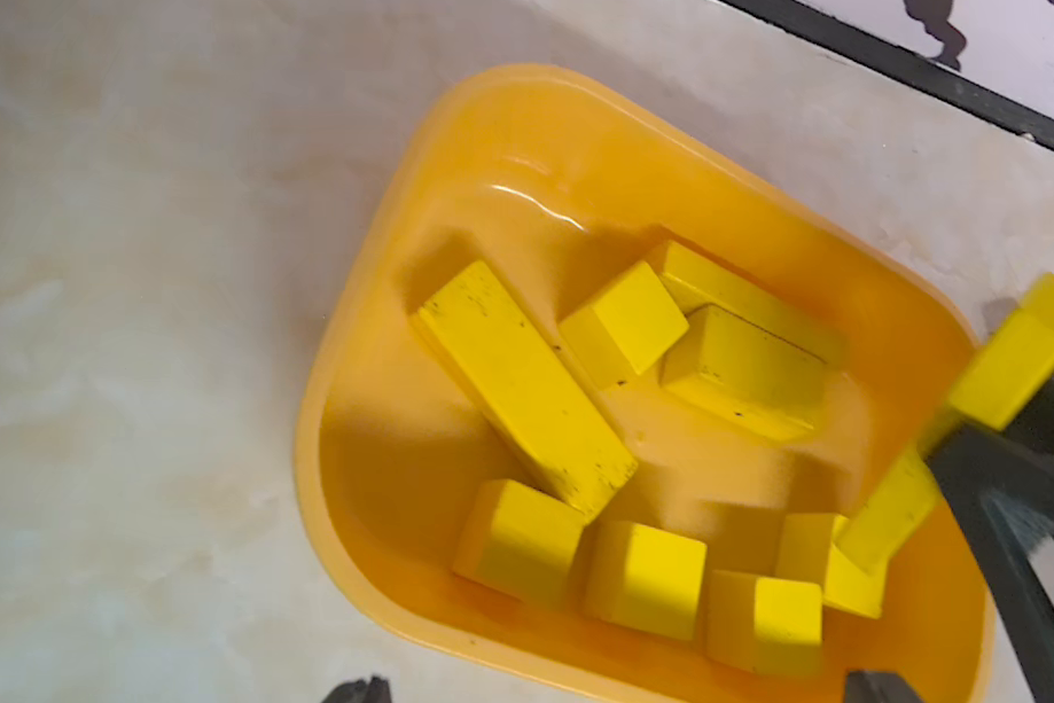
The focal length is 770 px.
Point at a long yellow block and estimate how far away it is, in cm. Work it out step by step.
Pixel: (476, 325)
Edges: (443, 286), (613, 495)
Apparent size = sqrt((613 - 443)^2 + (495 - 286)^2) = 269 px
True size ≈ 9.0 cm
Depth = focal length * true size / apparent size = 770 * 9.0 / 269 = 25.8 cm
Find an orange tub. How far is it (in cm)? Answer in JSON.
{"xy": [545, 181], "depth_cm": 29.1}
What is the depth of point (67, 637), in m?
0.207
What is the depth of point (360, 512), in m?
0.245
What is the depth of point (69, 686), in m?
0.205
